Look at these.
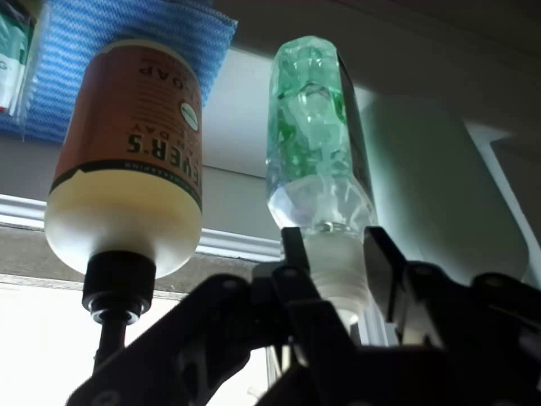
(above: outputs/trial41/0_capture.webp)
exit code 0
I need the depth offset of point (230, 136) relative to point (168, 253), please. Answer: ~12.0 cm
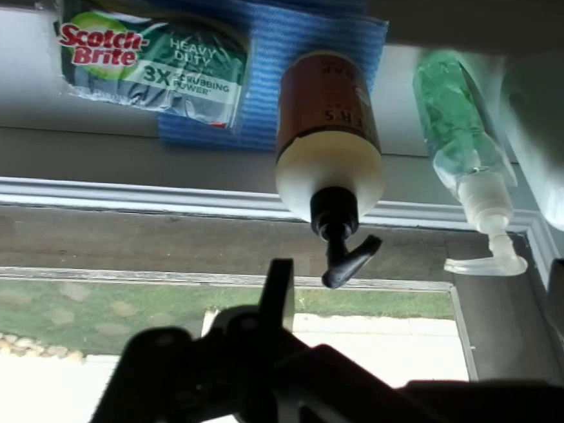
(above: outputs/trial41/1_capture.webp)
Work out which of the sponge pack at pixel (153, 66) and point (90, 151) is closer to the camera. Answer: The sponge pack at pixel (153, 66)
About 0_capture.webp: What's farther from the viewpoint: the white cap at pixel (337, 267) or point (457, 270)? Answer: Point (457, 270)
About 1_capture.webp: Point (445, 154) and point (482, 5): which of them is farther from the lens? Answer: Point (482, 5)
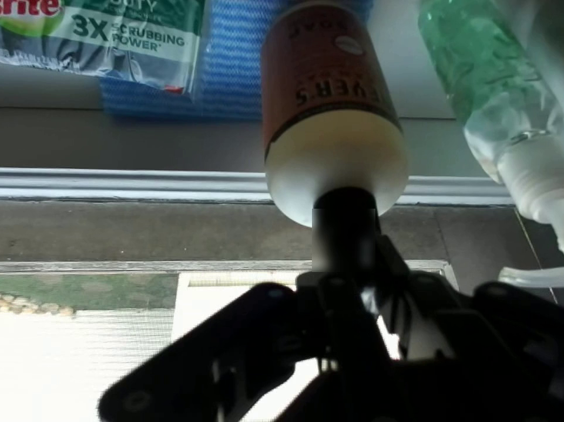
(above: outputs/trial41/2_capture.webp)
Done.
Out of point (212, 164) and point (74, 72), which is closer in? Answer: Point (74, 72)
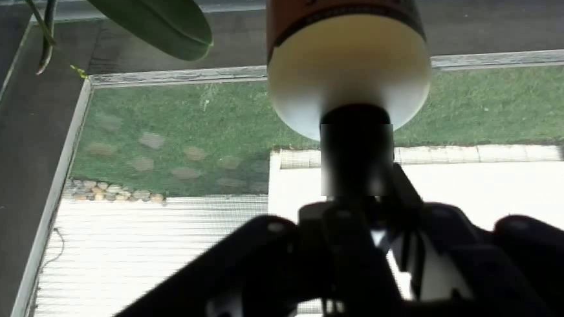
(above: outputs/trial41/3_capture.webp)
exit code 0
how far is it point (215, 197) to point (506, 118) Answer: ~26.4 cm
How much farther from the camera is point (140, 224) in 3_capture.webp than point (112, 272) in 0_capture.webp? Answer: 23.2 cm
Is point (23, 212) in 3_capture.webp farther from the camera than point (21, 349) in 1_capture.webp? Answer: No
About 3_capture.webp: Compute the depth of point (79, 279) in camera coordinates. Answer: ~36.5 cm
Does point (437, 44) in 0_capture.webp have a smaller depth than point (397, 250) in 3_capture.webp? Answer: No
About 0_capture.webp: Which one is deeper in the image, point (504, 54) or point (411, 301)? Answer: Point (504, 54)
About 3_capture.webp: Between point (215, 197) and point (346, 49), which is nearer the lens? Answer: Point (346, 49)
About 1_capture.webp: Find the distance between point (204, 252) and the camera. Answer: ~47.1 cm
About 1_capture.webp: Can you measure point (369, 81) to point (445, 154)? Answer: ~10.1 cm
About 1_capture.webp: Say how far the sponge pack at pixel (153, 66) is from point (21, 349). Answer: ~28.3 cm
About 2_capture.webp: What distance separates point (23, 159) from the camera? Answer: ~27.7 cm
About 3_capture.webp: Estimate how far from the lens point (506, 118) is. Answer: ~41.7 cm
